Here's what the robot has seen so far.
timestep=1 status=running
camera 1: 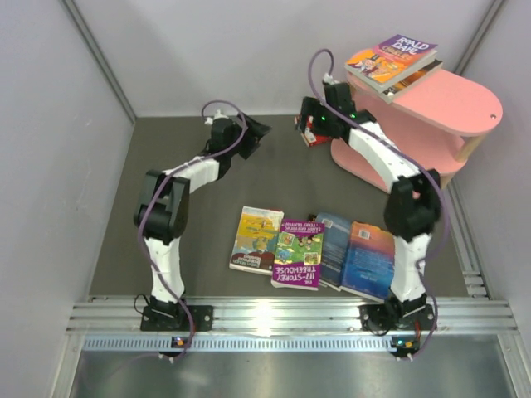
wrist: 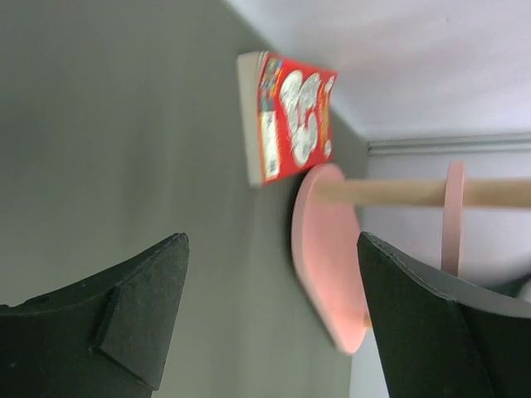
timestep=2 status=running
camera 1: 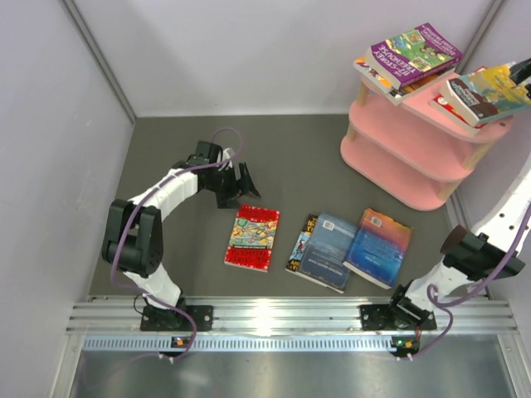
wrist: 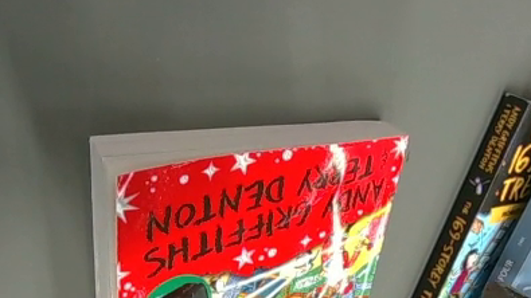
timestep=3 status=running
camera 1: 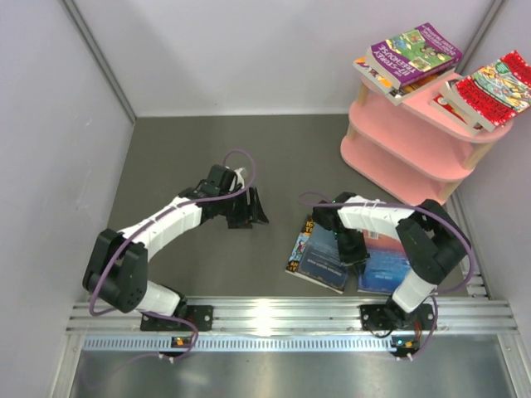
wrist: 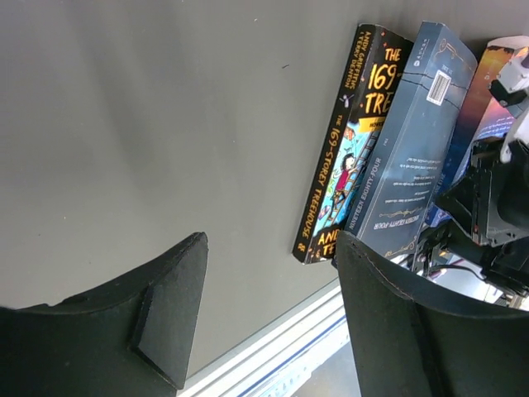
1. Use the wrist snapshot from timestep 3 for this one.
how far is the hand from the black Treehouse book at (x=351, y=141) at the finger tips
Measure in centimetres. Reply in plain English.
14.1 cm from the fingertips.
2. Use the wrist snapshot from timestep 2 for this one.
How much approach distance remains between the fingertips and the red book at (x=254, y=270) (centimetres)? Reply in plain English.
3.9 cm more.
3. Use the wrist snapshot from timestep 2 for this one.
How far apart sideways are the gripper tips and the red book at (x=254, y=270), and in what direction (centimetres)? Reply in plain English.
About 3.5 cm left, I think.
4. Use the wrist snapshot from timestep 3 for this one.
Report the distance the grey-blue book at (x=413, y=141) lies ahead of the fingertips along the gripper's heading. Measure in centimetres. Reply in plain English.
13.4 cm.
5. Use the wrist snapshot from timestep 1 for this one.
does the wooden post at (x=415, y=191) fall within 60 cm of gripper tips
Yes
